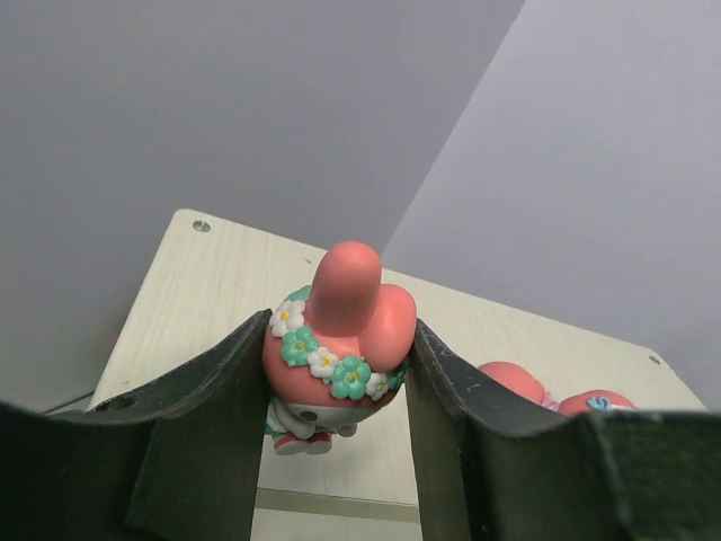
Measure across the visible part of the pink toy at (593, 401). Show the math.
Real size ~ 4.0 cm
Edges: (559, 404), (626, 399)
Size in the image = sqrt((626 - 559)**2 + (404 - 399)**2) = 67 px
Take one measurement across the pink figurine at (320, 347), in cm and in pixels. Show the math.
Real size ~ 3.9 cm
Edges: (278, 309), (384, 405)
Size in the image = sqrt((384 - 278)**2 + (405 - 309)**2) = 143 px
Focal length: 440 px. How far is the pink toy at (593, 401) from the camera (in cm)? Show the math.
Depth = focal length * real size / size in the image = 440 * 4.0 / 67 = 26.3 cm
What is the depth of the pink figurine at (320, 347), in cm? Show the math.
Depth = focal length * real size / size in the image = 440 * 3.9 / 143 = 12.0 cm
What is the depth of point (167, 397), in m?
0.079
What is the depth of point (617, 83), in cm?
58.2
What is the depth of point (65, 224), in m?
0.367
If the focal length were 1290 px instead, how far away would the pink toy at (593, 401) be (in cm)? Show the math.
Depth = focal length * real size / size in the image = 1290 * 4.0 / 67 = 77.0 cm
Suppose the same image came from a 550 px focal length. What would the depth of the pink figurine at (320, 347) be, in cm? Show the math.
Depth = focal length * real size / size in the image = 550 * 3.9 / 143 = 15.0 cm
